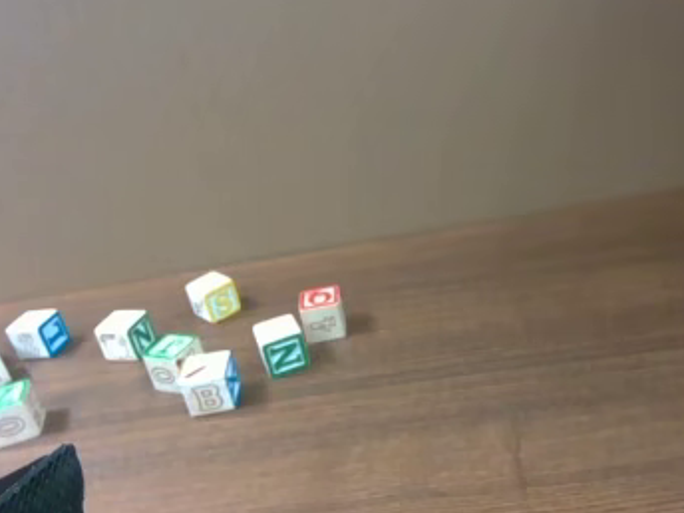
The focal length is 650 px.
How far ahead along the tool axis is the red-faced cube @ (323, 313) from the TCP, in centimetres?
34.3 cm.

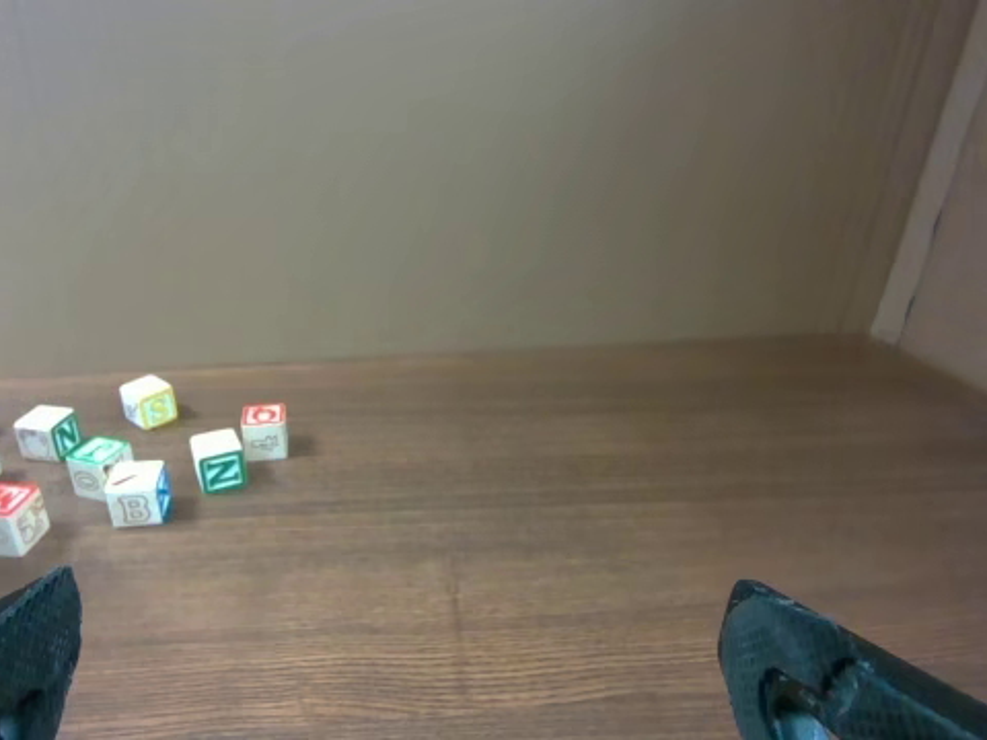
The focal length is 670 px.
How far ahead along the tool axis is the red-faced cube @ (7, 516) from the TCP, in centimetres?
23.7 cm.

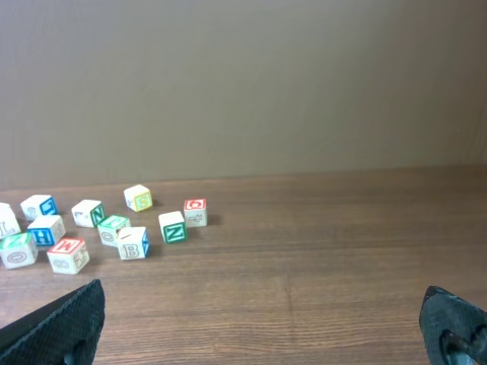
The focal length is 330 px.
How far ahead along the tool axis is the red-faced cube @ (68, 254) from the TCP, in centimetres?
23.7 cm.

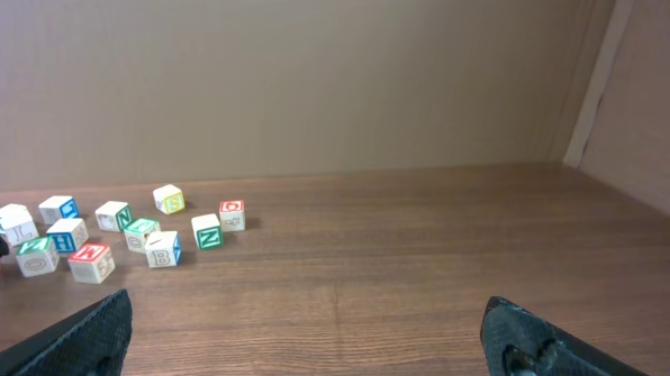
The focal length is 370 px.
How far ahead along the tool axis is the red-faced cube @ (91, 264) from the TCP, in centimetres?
23.6 cm.

